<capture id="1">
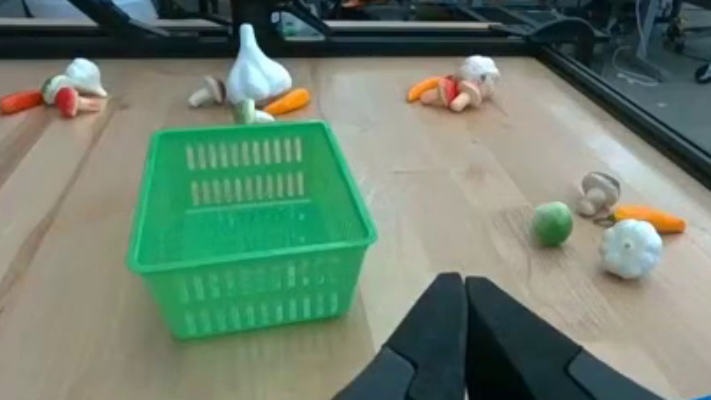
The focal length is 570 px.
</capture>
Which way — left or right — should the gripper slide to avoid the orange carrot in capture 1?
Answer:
left
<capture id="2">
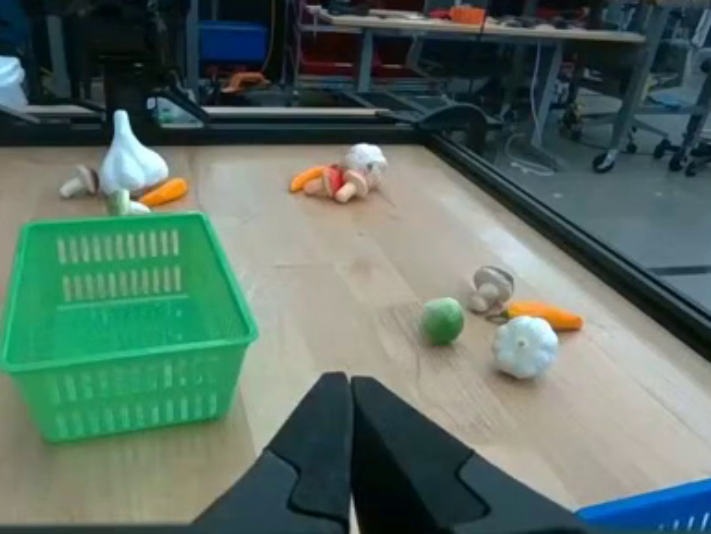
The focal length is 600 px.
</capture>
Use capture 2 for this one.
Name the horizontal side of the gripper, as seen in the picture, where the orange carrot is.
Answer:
right
